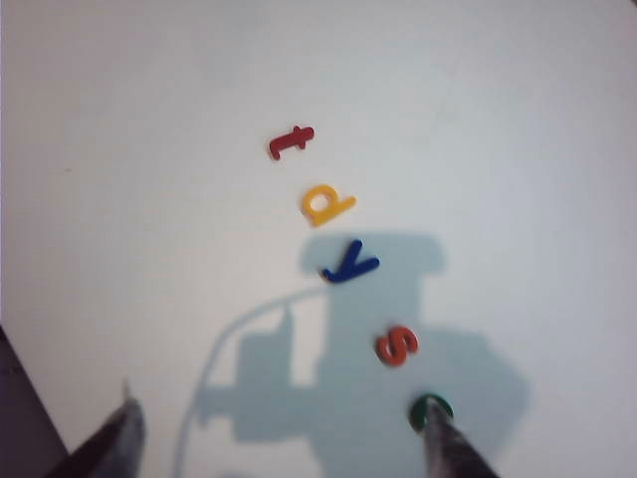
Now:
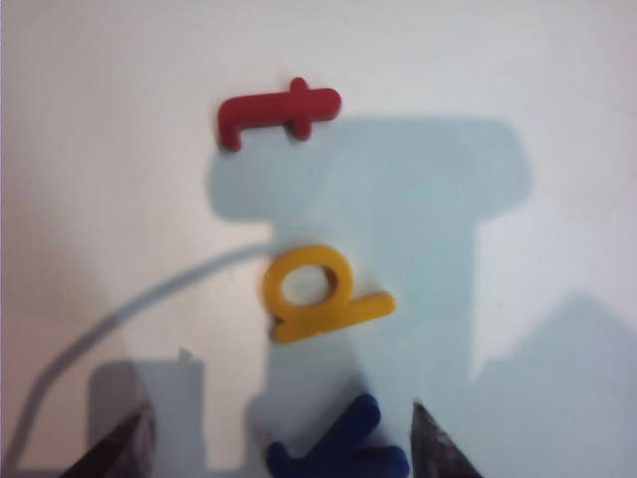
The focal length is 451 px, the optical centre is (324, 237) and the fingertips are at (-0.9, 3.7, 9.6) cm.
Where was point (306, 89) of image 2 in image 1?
[299, 129]
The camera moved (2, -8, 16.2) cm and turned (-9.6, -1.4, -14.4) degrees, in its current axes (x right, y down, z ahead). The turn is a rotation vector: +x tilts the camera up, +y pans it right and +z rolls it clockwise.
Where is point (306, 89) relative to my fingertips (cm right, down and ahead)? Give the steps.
In image 1: (299, 129)
Lens distortion: small
Corrected for the turn = (299, 129) rotated by (9.6, 1.4, 14.4) degrees = (348, 44)
Parallax in y = 44 - 89 = -45 px
Pixels from centre = 44 - 237 = -193 px
Depth = (focal length * move down - pixels from centre * move ahead) / parallax = (451 * (-8) - (-193) * 16.2) / (-45) = (-3608 - (-3126.6)) / (-45) = -481.4 / (-45) = 10.7 cm
Right of the camera = (x - centre x) * depth / focal length = (306 - 324) * 10.7 / 451 = -0.4 cm
Down from the camera = (y - centre y) * depth / focal length = (89 - 237) * 10.7 / 451 = -3.5 cm
From the fingertips = (right, down, depth) - fingertips = (-0.4, -3.5, 10.7) - (-0.9, 3.7, 9.6) = (0.5, -7.2, 1.1) cm
Between the fingers? no
